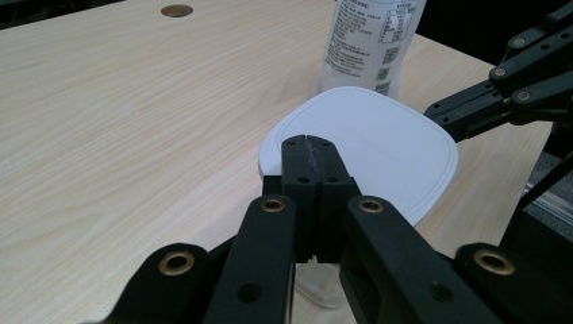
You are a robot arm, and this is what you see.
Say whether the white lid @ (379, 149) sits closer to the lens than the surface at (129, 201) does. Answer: Yes
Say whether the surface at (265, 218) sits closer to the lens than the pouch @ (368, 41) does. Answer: Yes
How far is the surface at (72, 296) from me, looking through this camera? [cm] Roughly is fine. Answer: 19 centimetres
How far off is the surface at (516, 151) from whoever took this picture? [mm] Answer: 307 millimetres
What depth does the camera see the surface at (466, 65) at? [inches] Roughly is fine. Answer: 17 inches
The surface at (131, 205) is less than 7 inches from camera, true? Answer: No
